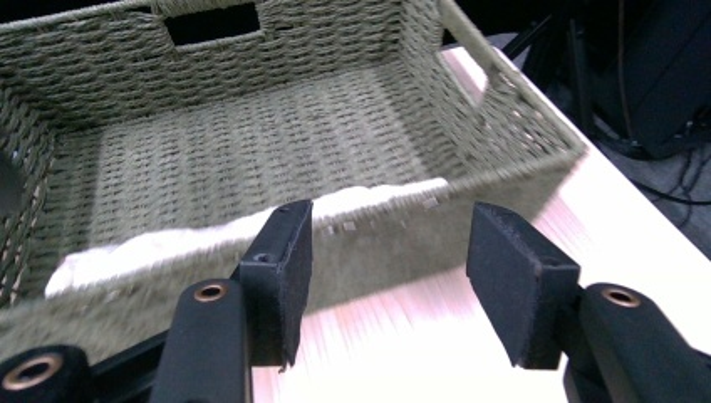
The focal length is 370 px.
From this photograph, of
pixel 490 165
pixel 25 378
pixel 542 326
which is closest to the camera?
pixel 25 378

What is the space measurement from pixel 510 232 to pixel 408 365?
19.3 centimetres

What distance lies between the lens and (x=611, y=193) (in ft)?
1.039

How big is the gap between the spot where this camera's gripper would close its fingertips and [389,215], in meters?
0.072

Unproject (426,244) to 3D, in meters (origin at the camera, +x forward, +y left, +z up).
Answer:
(0.227, -0.045, -0.027)

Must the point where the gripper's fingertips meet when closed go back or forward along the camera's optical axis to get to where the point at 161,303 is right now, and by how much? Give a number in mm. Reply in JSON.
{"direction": "forward", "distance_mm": 67}

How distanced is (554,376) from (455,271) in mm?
92

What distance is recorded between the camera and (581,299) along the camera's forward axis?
0.224 feet

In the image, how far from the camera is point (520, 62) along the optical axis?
1310mm

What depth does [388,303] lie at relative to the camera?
270 mm

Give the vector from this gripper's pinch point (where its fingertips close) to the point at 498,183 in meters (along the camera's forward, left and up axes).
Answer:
(0.077, -0.066, 0.016)

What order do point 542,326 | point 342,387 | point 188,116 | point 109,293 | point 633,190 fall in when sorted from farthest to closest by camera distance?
1. point 188,116
2. point 633,190
3. point 342,387
4. point 109,293
5. point 542,326

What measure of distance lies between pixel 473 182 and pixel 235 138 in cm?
26.3

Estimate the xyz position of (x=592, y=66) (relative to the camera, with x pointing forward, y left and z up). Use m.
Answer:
(1.164, -0.766, 0.434)

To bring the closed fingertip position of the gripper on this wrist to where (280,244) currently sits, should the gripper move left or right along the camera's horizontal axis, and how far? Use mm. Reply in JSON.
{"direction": "left", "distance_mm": 24}

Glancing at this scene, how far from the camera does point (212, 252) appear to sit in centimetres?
16.3

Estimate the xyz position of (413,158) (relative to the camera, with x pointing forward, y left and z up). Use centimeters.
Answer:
(34.4, -5.5, 4.0)

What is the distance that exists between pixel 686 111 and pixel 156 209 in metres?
1.274

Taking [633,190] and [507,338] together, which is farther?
[633,190]

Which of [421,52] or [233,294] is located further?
[421,52]

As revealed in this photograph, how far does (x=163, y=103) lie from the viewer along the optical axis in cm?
38.0

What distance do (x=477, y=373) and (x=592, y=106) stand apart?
1.291m

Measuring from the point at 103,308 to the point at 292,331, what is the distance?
0.448ft

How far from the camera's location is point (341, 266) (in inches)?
8.49

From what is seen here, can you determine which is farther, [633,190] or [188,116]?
[188,116]

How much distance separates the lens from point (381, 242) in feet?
0.676

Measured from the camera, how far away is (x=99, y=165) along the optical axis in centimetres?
35.3
